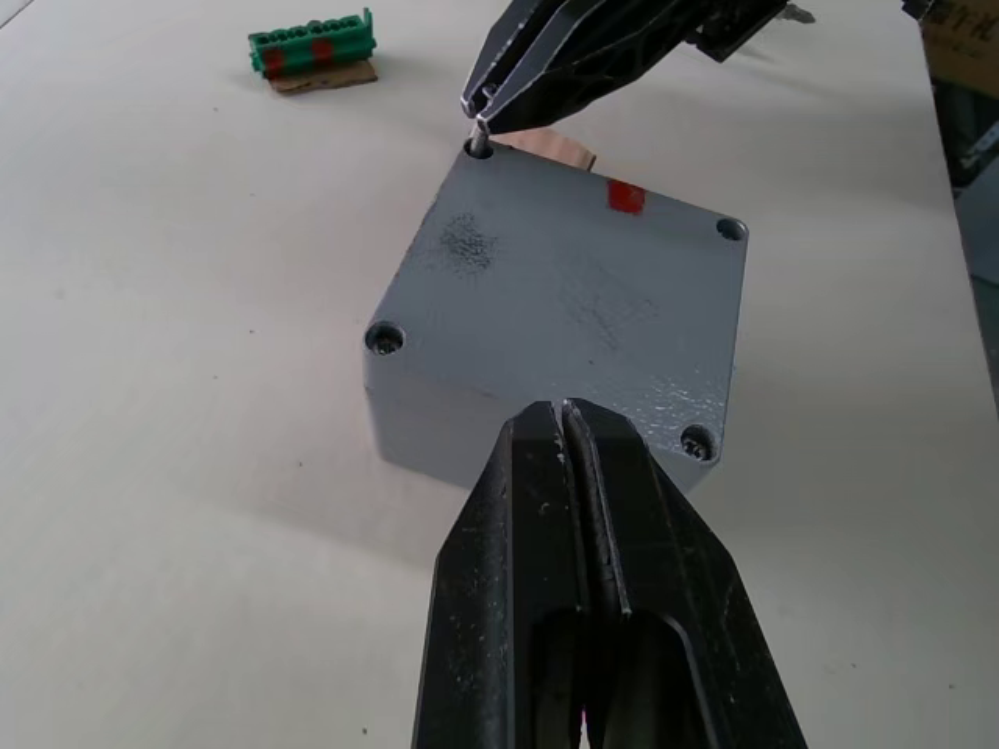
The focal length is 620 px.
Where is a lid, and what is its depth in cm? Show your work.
Position in the image: (578, 298)
Edge pixels: (401, 265), (731, 366)
Size in pixels = √((731 − 401)² + (366 − 265)²) = 345 px
Actual size ≈ 7.6 cm
Distance from the camera = focal length × actual size / size in pixels = 620 × 7.6 / 345 = 13.7 cm
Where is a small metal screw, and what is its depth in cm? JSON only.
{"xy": [479, 141], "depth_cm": 15.4}
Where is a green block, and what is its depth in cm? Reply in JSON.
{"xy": [314, 44], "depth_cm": 23.8}
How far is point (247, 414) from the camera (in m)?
0.17
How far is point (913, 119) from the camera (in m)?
0.30
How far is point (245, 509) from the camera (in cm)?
16.2
